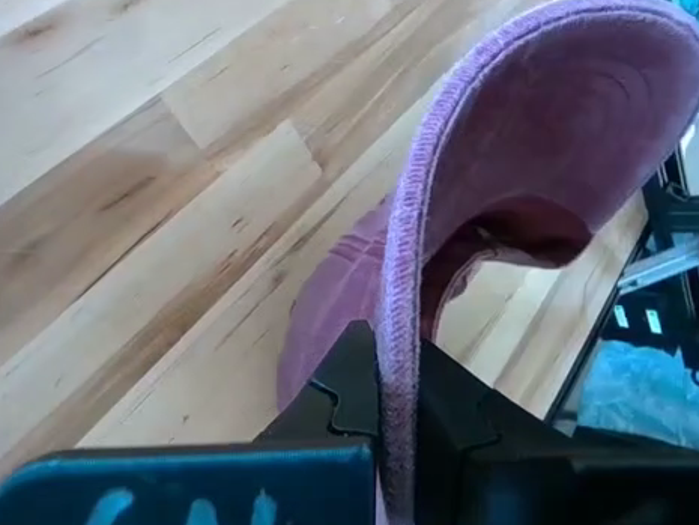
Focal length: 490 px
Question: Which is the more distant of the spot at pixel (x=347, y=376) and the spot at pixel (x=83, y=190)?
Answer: The spot at pixel (x=83, y=190)

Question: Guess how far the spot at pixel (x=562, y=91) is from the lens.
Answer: 5.2in

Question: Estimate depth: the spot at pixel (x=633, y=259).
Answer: 21.4in

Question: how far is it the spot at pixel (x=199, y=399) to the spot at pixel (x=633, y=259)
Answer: 19.9in

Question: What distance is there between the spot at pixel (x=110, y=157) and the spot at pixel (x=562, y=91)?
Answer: 6.7in

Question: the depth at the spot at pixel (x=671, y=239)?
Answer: 21.4in

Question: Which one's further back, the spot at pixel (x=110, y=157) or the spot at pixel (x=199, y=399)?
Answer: The spot at pixel (x=199, y=399)

